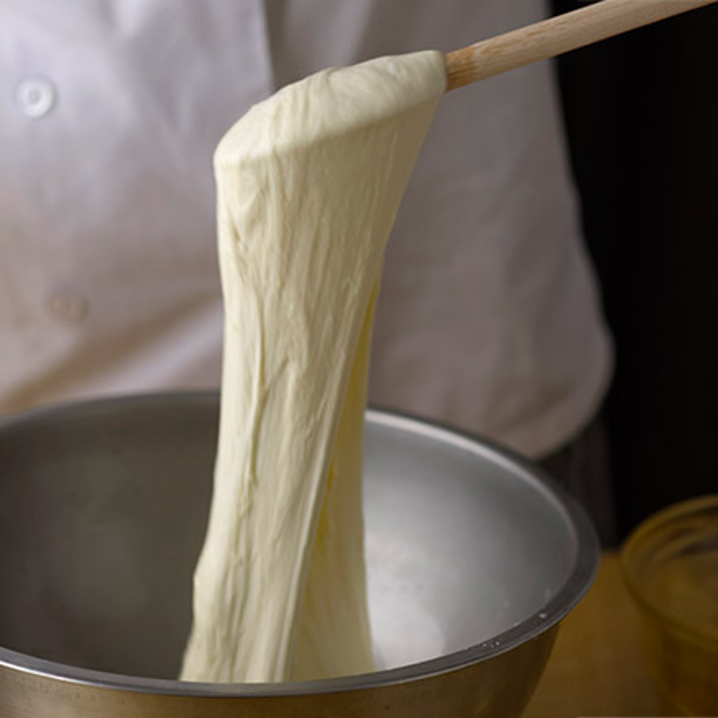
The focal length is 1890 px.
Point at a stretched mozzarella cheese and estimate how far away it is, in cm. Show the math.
Pixel: (299, 364)
Endpoints: (265, 678), (338, 70)
Apparent size = sqrt((338 - 265)^2 + (678 - 70)^2) = 612 px
True size ≈ 29.9 cm
Distance from the camera = focal length * true size / apparent size = 1890 * 29.9 / 612 = 92.3 cm
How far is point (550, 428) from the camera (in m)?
1.338
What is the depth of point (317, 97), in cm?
86.2
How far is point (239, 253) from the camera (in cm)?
90.0
